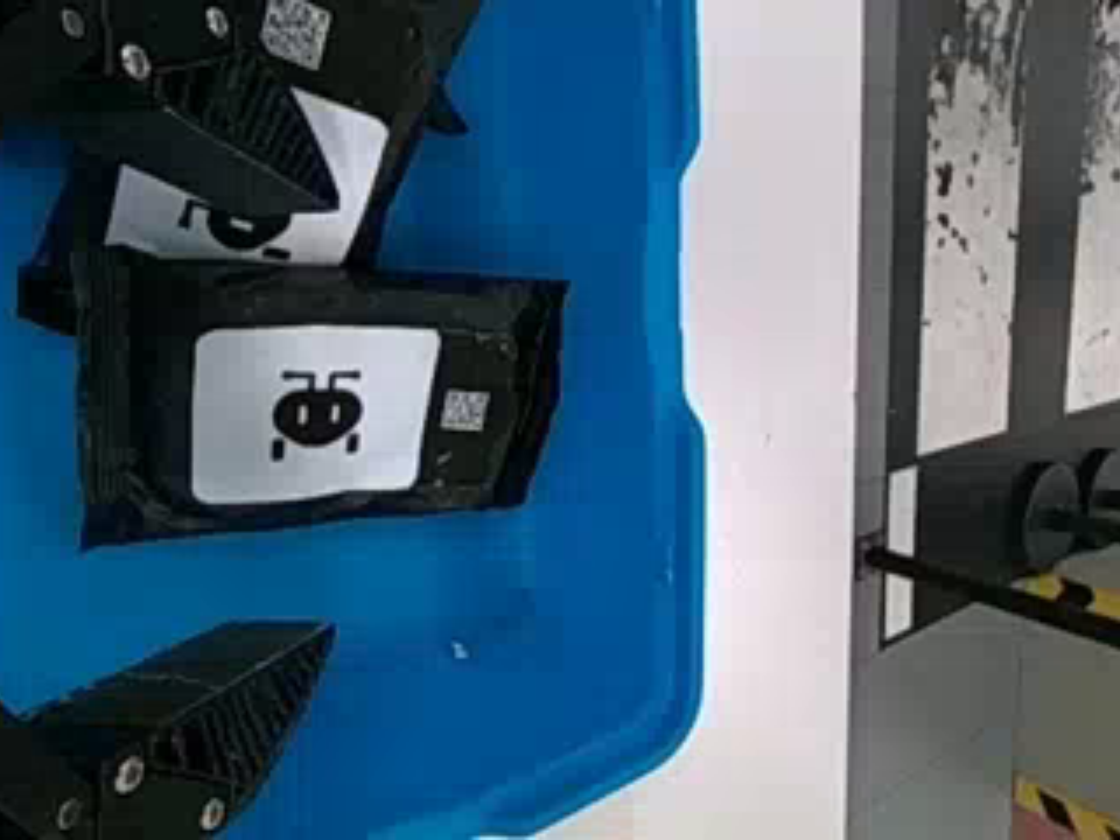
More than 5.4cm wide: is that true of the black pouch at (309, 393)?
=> yes
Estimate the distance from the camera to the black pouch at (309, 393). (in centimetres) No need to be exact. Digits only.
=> 20
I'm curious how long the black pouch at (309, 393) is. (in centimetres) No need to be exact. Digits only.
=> 13
